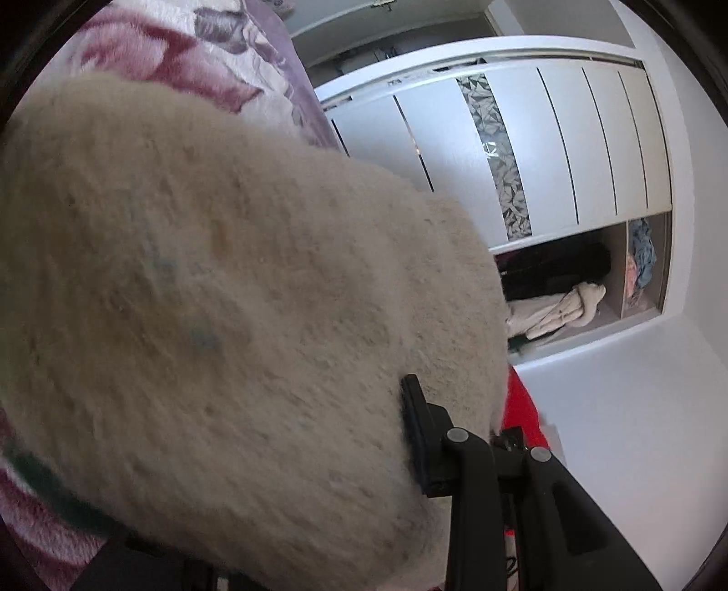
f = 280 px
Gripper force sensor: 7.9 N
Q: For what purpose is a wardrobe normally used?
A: A wardrobe is normally used for storing clothes.
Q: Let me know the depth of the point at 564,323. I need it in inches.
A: ~51.1 inches
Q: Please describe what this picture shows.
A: A fuzzy beige item fills much of the view in front of a black gripper, with a floral blanket and a white wardrobe with sliding doors behind it.
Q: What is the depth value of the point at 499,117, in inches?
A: ~33.6 inches
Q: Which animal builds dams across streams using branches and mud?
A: The beaver builds dams across streams using branches and mud.
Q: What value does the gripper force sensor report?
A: The gripper force sensor reports 7.9 N.
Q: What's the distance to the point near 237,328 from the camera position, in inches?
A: ~3.0 inches
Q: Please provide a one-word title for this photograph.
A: Fuzzy
